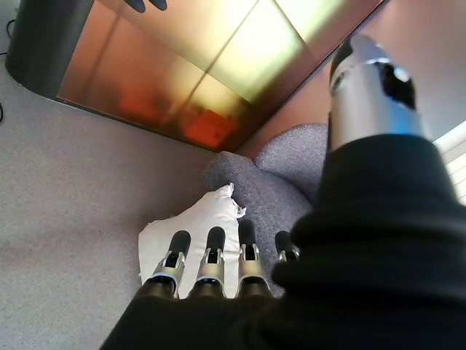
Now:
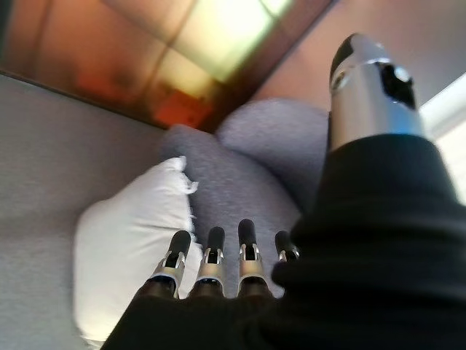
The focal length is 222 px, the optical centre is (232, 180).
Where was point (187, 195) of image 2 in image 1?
[237, 219]
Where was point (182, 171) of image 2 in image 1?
[231, 197]
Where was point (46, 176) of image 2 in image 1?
[107, 198]
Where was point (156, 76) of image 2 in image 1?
[190, 98]
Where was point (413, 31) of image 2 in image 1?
[438, 62]
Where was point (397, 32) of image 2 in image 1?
[422, 62]
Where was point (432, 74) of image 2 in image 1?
[455, 103]
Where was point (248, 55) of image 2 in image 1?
[275, 77]
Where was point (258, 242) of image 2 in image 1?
hidden
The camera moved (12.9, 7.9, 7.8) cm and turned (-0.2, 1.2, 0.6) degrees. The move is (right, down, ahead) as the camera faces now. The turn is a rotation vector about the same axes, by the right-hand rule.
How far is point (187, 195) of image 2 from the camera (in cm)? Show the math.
In image 1: (237, 219)
Lens distortion: small
Without the rotation = (237, 219) rotated by (0.2, -1.2, -0.6) degrees = (233, 218)
Parallax in x = 233 - 187 = 46 px
Pixels from centre = 233 - 232 = 1 px
Depth = (focal length * move right - pixels from centre * move ahead) / parallax = (222 * 12.9 - 1 * 7.8) / 46 = (2863.8 - 7.8) / 46 = 2856 / 46 = 62.1 cm
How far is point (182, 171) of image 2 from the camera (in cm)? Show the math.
In image 1: (231, 197)
Lens distortion: small
Without the rotation = (231, 197) rotated by (0.2, -1.2, -0.6) degrees = (227, 196)
Parallax in x = 227 - 182 = 45 px
Pixels from centre = 227 - 232 = -5 px
Depth = (focal length * move right - pixels from centre * move ahead) / parallax = (222 * 12.9 - (-5) * 7.8) / 45 = (2863.8 - (-39)) / 45 = 2902.8 / 45 = 64.5 cm
